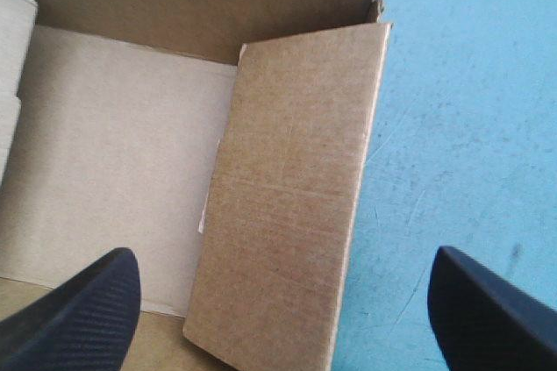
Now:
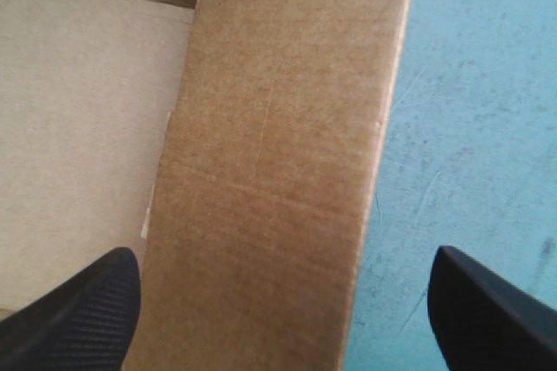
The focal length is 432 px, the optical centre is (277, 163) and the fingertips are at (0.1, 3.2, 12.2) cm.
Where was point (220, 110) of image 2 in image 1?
[256, 135]
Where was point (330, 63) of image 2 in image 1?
[332, 97]
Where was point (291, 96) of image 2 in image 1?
[306, 121]
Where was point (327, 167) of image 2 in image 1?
[330, 166]
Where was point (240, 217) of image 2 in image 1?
[272, 207]
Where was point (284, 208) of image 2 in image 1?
[302, 197]
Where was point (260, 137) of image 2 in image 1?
[285, 151]
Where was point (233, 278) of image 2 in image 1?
[267, 249]
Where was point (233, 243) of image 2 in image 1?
[267, 225]
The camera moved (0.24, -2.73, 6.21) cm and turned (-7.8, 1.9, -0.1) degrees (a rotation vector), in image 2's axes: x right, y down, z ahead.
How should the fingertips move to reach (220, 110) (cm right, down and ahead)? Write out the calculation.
Same point in image 1: (256, 135)
Lens distortion: small
Corrected for the turn = (256, 135) rotated by (7.8, -1.9, 0.1) degrees = (241, 75)
Shift in y = 75 - 110 = -35 px
Pixels from centre = 75 - 163 = -88 px
Depth = (focal length * move down - pixels from centre * move ahead) / shift = (432 * (-2.73) - (-88) * 6.21) / (-35) = (-1179.36 - (-546.48)) / (-35) = -632.88 / (-35) = 18.1 cm
Right of the camera = (x - centre x) * depth / focal length = (220 - 277) * 18.1 / 432 = -2.4 cm
Down from the camera = (y - centre y) * depth / focal length = (110 - 163) * 18.1 / 432 = -2.2 cm
From the fingertips = (right, down, depth) - fingertips = (-2.4, -2.2, 18.1) - (0.1, 3.2, 12.2) = (-2.5, -5.4, 5.9) cm
If I closed now, would that point be between the fingertips? no
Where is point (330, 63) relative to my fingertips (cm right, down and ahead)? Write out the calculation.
Same point in image 1: (332, 97)
Lens distortion: small
Corrected for the turn = (332, 97) rotated by (7.8, -1.9, 0.1) degrees = (319, 36)
Shift in y = 36 - 63 = -27 px
Pixels from centre = 36 - 163 = -127 px
Depth = (focal length * move down - pixels from centre * move ahead) / shift = (432 * (-2.73) - (-127) * 6.21) / (-27) = (-1179.36 - (-788.67)) / (-27) = -390.69 / (-27) = 14.5 cm
Right of the camera = (x - centre x) * depth / focal length = (330 - 277) * 14.5 / 432 = 1.8 cm
Down from the camera = (y - centre y) * depth / focal length = (63 - 163) * 14.5 / 432 = -3.4 cm
From the fingertips = (right, down, depth) - fingertips = (1.8, -3.4, 14.5) - (0.1, 3.2, 12.2) = (1.7, -6.6, 2.3) cm
If I closed now, would that point be between the fingertips? no
